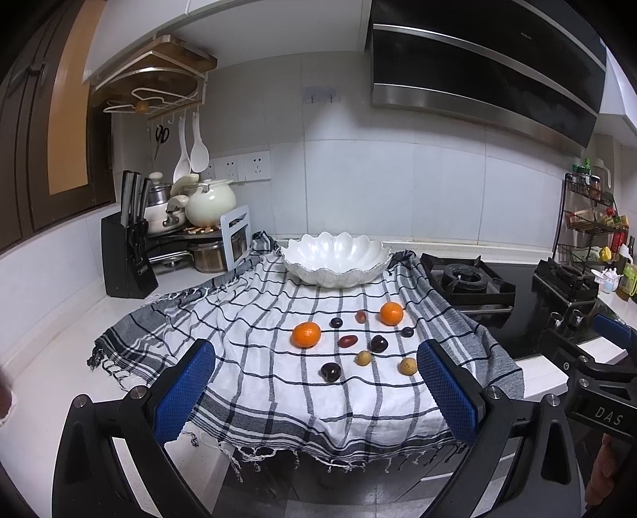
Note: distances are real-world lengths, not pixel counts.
> Quick check: how far is point (305,196) from point (365,285)? Say it as you would aloud.
Thirty-four centimetres
> Checking: how far is point (143,267) from point (381,372)? Say it as you would aloud.
Sixty-two centimetres
> Can you tell me which is farther away, point (251,297) or point (432,207)?
Point (432,207)
> In this photo, does point (143,267) lie less than 40 centimetres from the point the shot was taken from? Yes or no?
No
> Of the two, point (381,372) and point (305,196), which one is farther back?
Point (305,196)
> Can you tell if point (365,285) is more than 100 centimetres away from the camera? Yes or no?
No
> Give an estimate of the distance between point (251,297) and point (244,68). Say it as you would aloud.
Seventy-one centimetres
